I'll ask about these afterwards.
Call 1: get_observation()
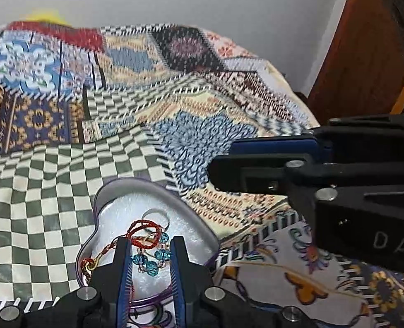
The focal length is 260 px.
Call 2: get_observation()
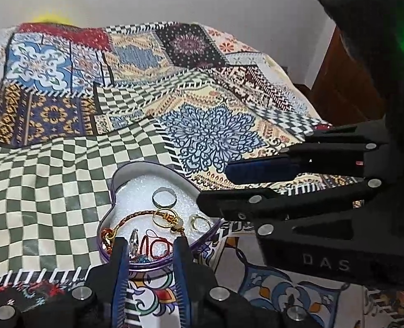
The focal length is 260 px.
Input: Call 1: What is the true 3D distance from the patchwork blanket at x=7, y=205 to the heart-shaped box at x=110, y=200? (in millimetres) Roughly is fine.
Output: That's roughly 94 mm.
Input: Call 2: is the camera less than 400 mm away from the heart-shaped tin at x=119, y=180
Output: Yes
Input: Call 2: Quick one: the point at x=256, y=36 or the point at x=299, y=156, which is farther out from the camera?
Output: Probably the point at x=256, y=36.
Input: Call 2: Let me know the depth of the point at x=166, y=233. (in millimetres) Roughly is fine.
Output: It's about 195 mm away.
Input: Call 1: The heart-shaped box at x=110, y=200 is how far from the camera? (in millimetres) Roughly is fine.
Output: Its depth is about 189 mm.
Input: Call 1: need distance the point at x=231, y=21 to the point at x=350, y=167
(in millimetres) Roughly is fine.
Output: It's about 1598 mm.
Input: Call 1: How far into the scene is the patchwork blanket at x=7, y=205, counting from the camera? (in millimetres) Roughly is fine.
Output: It's roughly 166 mm from the lens.
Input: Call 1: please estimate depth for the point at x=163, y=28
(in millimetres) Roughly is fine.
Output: 669 mm, roughly.
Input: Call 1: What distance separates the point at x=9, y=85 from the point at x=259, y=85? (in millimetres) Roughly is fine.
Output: That's roughly 541 mm.
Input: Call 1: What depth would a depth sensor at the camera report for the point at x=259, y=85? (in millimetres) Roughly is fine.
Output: Looks like 610 mm.
